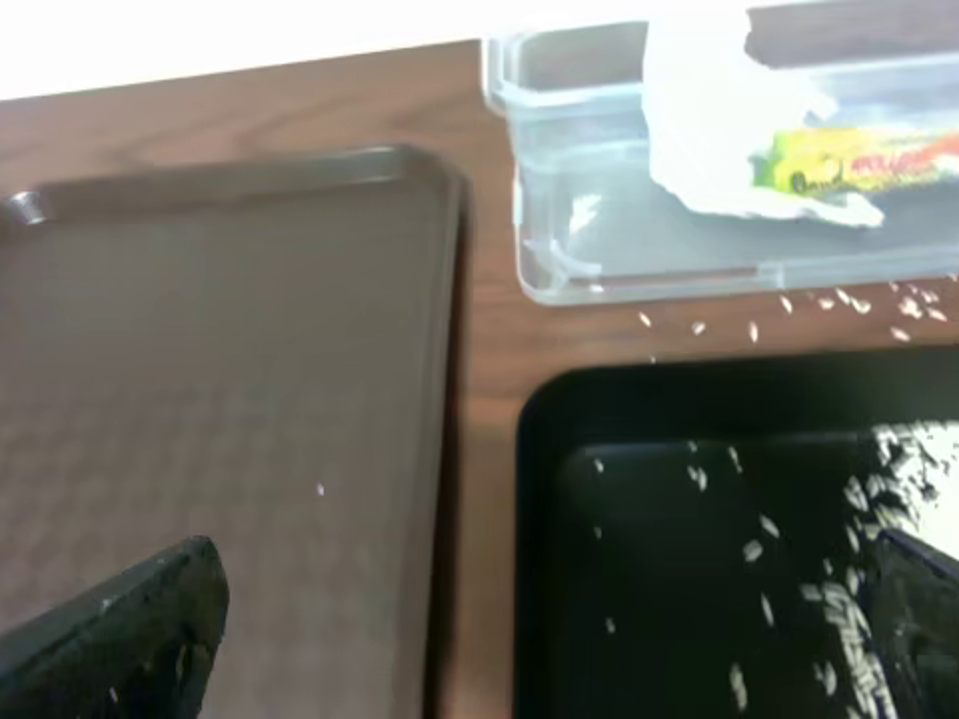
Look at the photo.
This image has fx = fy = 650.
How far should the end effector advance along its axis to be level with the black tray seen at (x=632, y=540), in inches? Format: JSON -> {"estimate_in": 4.3}
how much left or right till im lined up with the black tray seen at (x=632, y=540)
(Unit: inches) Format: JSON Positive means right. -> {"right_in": 1.4}
